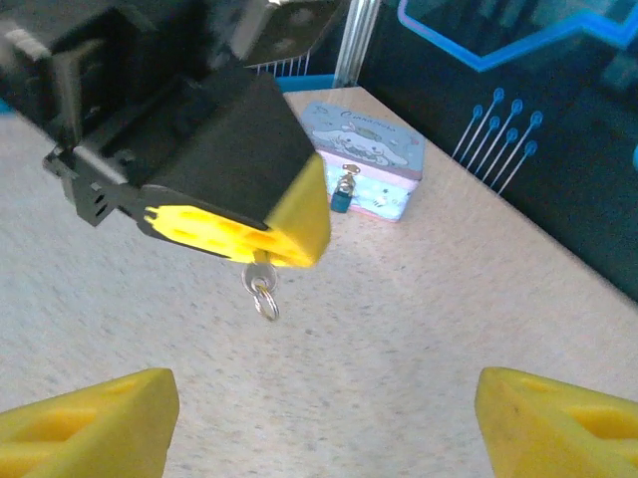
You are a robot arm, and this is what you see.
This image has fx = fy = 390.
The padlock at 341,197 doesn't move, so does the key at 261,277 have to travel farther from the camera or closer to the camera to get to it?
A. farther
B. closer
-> A
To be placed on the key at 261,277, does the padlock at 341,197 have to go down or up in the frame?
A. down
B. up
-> A
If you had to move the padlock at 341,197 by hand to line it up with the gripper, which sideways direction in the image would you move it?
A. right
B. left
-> B
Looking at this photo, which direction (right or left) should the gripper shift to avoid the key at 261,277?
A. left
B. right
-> B
